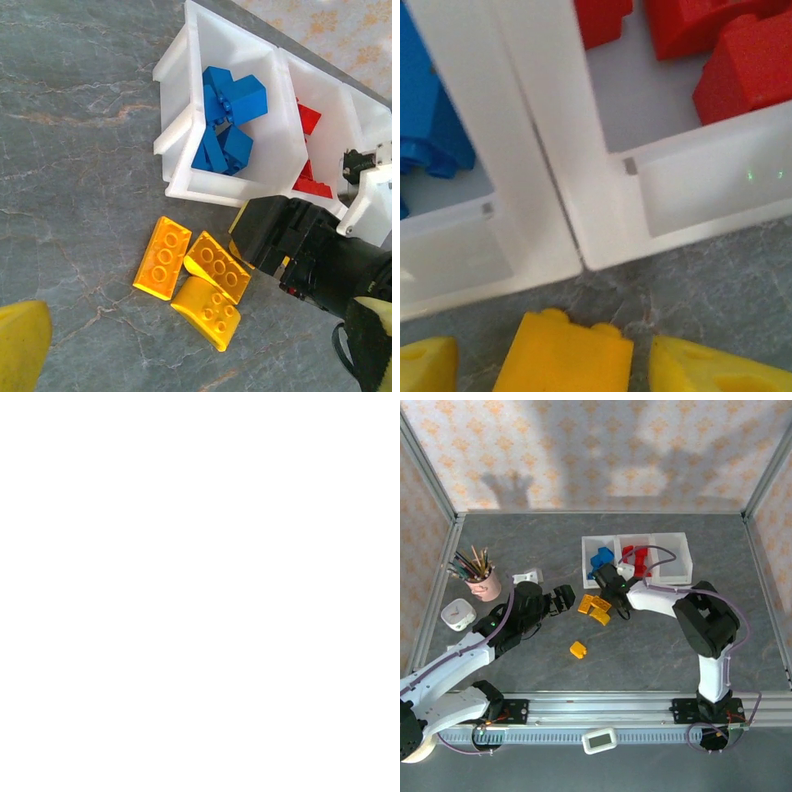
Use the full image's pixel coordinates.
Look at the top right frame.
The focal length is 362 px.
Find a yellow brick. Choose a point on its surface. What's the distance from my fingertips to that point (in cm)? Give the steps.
Where the fingertips would meet: at (554, 354), depth ≈ 9.3 cm
Yellow brick: at (563, 378), depth ≈ 9.0 cm
Forward = object depth - fingertip depth = 9.0 - 9.3 = -0.3 cm
Right of the fingertips ≈ 0.2 cm
Down from the fingertips ≈ 0.5 cm
Total distance = sqrt(forward^2 + right^2 + down^2) = sqrt((-0.3)^2 + 0.2^2 + 0.5^2) = 0.6 cm
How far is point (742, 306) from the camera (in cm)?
10.6
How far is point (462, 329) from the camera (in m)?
0.118
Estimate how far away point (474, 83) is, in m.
0.053
